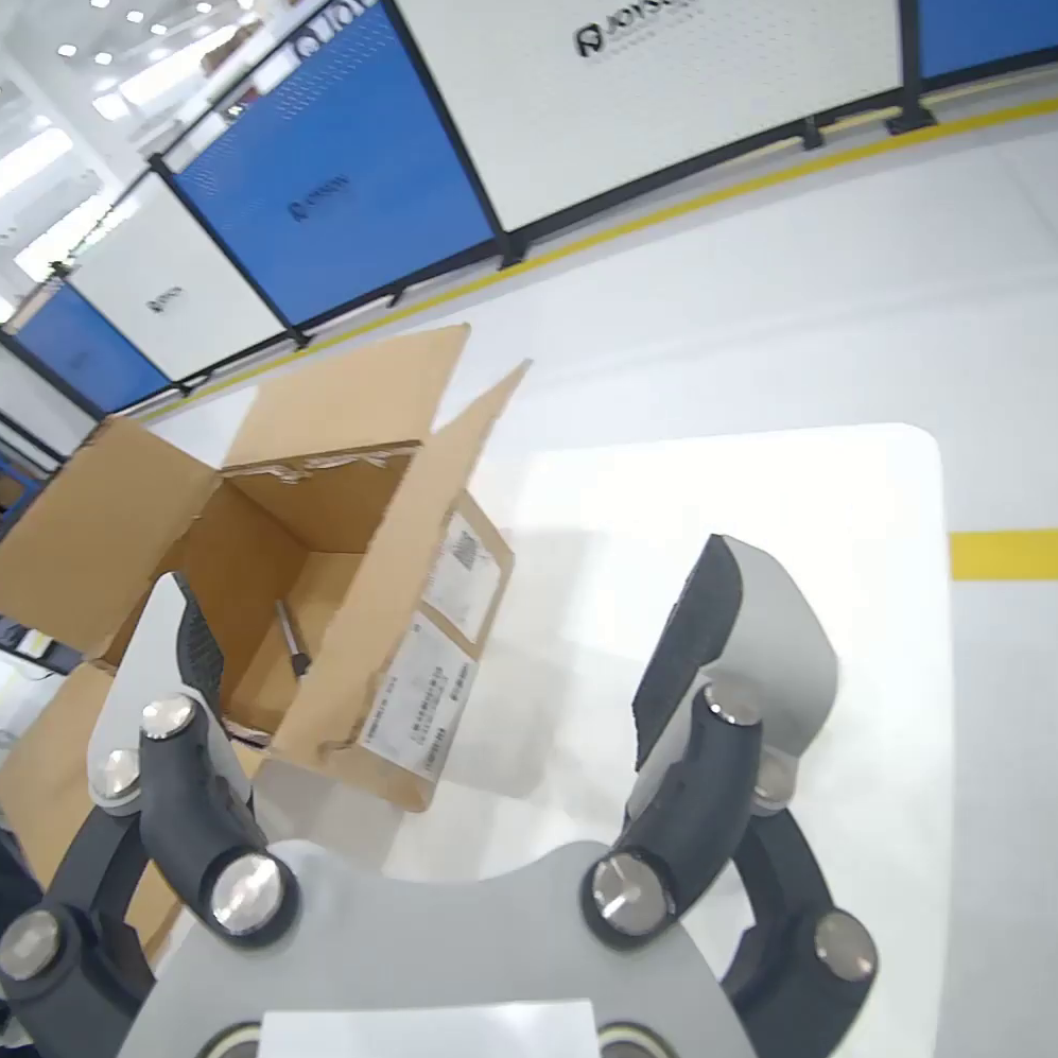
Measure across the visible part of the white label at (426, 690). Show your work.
Physical size ≈ 9.6 cm
Opposite edges: (395, 763), (449, 639)
Size in the image = √((449 - 395)² + (763 - 639)²) = 135 px
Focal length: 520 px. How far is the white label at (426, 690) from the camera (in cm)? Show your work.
Distance from the camera = focal length · physical size / size in the image = 520 · 9.6 / 135 = 37.0 cm
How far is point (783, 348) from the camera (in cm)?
131.4
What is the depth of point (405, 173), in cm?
227.7
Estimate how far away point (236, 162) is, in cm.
241.3
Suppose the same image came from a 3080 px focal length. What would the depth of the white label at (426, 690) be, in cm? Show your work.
Distance from the camera = focal length · physical size / size in the image = 3080 · 9.6 / 135 = 219.0 cm
